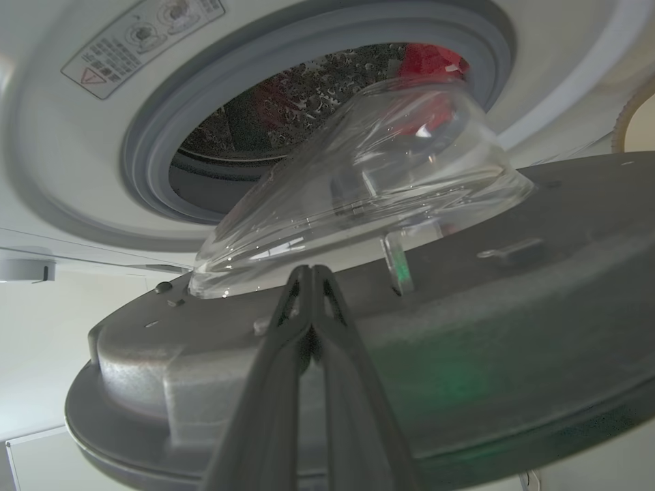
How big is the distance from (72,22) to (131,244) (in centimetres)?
28.0

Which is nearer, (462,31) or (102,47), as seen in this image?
(102,47)

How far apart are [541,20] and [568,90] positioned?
4.04 inches

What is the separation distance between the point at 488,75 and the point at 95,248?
388 mm

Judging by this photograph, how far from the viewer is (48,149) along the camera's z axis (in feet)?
0.612

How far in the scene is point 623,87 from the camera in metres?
0.283

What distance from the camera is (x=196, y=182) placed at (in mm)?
379

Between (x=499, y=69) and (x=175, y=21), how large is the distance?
8.33 inches

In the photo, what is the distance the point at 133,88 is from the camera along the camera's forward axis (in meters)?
0.171

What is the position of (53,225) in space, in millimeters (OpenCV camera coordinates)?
(-228, -18, 259)

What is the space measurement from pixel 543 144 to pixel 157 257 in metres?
0.479

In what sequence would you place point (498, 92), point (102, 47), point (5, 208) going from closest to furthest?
point (102, 47), point (5, 208), point (498, 92)

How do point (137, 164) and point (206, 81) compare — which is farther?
point (137, 164)

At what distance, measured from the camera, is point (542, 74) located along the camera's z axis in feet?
0.855

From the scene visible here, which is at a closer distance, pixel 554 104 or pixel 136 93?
pixel 136 93

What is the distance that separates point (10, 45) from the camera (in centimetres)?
12.1

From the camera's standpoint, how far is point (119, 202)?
0.913ft

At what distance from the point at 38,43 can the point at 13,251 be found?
263 millimetres

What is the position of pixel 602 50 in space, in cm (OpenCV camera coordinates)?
(18.2, -12.9, 23.6)

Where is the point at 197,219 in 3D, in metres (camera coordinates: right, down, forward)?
(-0.149, -0.031, 0.375)

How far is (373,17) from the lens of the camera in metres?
0.176

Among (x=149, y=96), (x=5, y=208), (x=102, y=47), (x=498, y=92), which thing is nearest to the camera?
(x=102, y=47)

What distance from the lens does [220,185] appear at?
410mm
